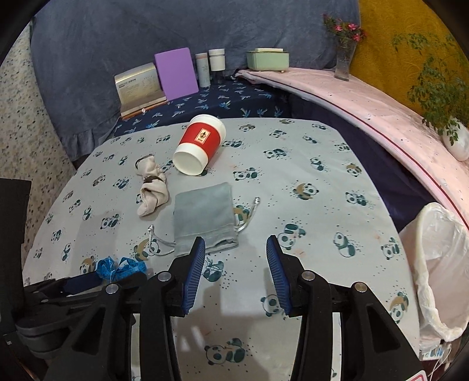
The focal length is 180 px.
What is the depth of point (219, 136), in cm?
28.3
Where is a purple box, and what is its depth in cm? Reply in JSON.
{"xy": [176, 73], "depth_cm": 63.5}
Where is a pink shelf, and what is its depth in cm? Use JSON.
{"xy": [366, 100], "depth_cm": 48.4}
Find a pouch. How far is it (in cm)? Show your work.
Position in the image: (205, 220)
Endpoints: (173, 225), (235, 214)
Size in the image = √((235 - 173)² + (225 - 214)²) = 63 px
Physical size ≈ 7.7 cm
Depth = focal length × physical size / size in the image = 180 × 7.7 / 63 = 22.0 cm
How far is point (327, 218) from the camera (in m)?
0.203
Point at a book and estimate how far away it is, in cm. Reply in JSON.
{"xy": [138, 85], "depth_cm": 64.7}
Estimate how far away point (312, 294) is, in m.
0.063
